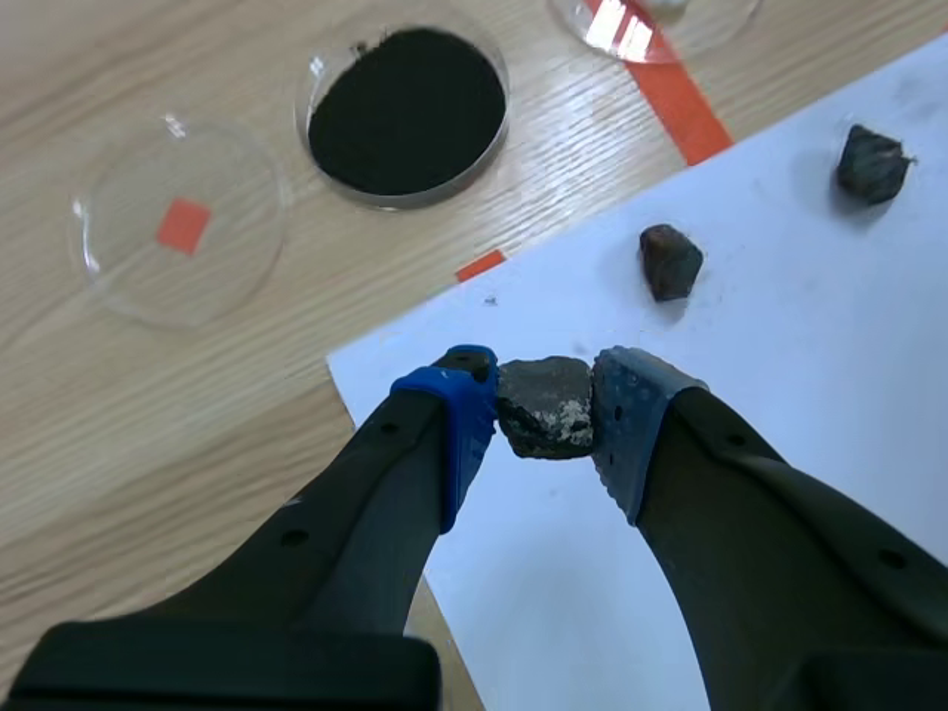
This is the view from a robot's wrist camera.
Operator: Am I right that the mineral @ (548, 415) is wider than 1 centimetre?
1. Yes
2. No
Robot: 1
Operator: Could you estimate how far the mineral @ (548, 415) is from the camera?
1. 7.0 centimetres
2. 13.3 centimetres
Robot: 2
